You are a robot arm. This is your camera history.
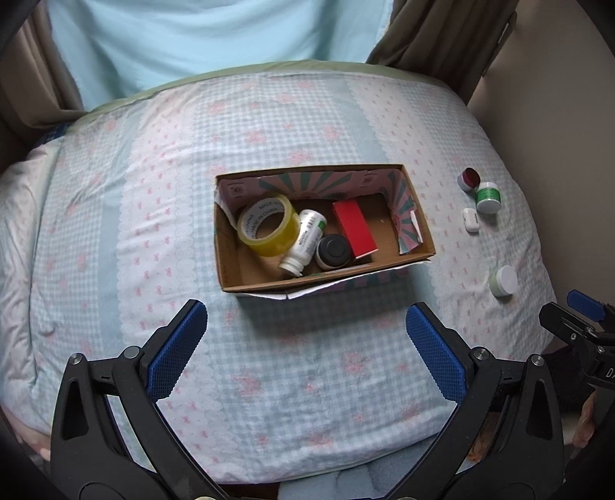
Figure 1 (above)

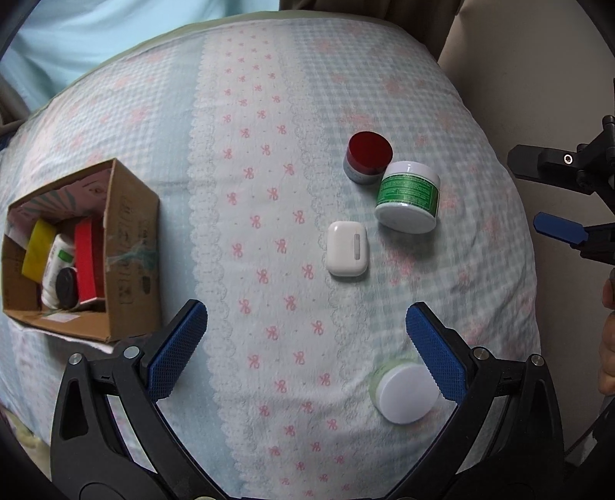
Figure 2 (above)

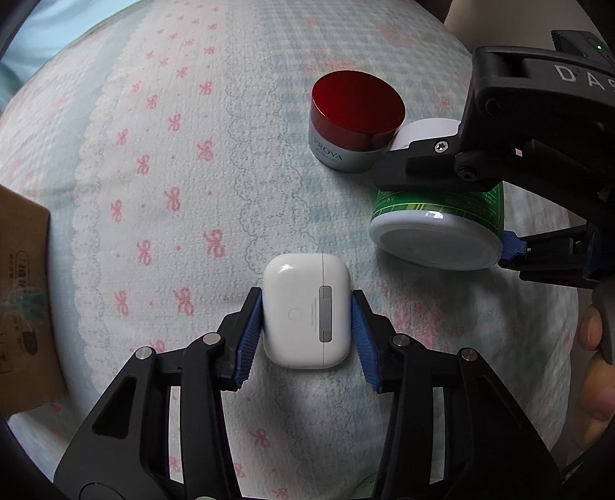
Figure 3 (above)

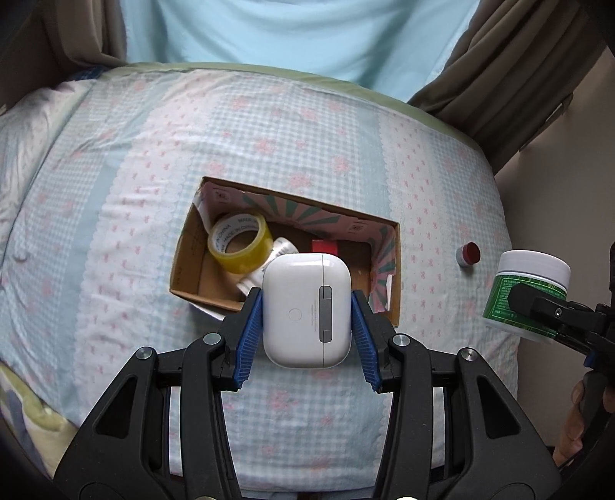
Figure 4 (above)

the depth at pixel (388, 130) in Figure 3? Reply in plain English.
It's 0.096 metres away.
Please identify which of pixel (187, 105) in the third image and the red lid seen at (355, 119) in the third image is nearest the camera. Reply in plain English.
The red lid seen at (355, 119) in the third image is the nearer one.
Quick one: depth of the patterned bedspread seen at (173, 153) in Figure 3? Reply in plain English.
Estimated at 0.124 metres.
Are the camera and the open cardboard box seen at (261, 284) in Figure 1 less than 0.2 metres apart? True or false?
false
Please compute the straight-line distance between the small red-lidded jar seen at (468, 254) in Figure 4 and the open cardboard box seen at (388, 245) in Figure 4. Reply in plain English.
Straight line: 0.252 metres.
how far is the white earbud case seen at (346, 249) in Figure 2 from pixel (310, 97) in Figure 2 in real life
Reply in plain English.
Approximately 0.229 metres.
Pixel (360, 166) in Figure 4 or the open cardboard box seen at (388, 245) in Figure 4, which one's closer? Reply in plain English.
Pretty sure it's the open cardboard box seen at (388, 245) in Figure 4.
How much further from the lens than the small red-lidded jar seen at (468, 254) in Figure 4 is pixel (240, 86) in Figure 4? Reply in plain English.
Pixel (240, 86) in Figure 4 is 0.072 metres farther back.
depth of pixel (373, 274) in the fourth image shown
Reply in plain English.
0.403 metres, roughly.
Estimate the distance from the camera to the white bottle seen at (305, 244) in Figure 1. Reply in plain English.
Somewhere near 0.365 metres.
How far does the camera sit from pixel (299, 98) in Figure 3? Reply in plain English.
0.140 metres, roughly.
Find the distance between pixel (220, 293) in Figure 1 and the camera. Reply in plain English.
The camera is 0.367 metres from pixel (220, 293) in Figure 1.
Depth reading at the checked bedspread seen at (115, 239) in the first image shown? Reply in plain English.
The depth is 0.369 metres.
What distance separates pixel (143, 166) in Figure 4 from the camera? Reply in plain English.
Looks like 0.400 metres.
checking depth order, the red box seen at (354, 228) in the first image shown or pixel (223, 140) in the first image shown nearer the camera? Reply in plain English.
Pretty sure it's the red box seen at (354, 228) in the first image shown.
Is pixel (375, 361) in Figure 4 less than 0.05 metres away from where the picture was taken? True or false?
false
